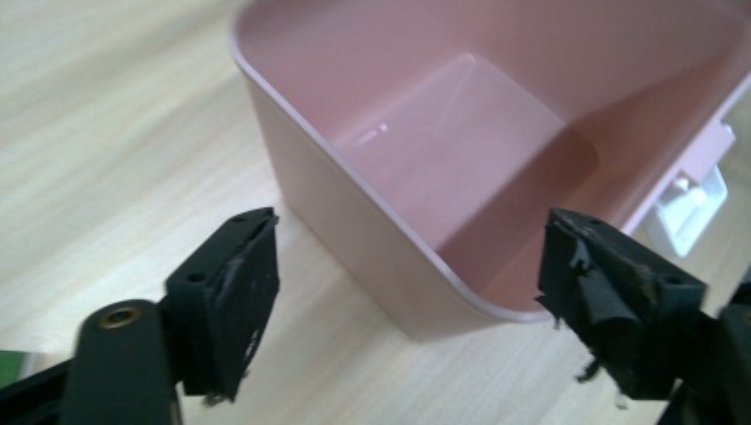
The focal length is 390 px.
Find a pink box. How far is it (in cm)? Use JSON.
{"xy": [459, 115], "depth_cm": 29.6}
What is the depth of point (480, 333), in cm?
23.2
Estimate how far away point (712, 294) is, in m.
0.257
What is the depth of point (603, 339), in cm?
7.2
